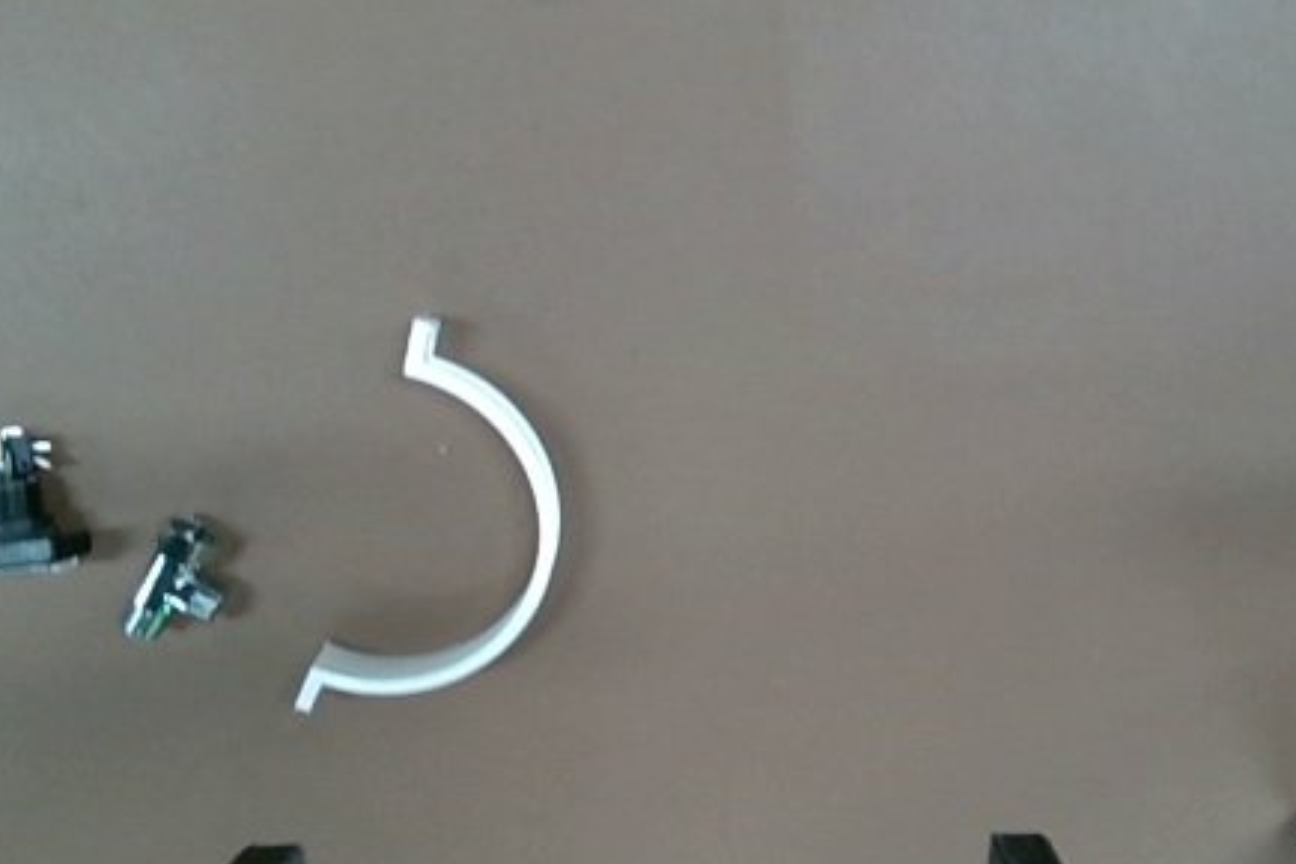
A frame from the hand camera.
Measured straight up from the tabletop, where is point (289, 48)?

0 in

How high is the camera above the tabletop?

21 in

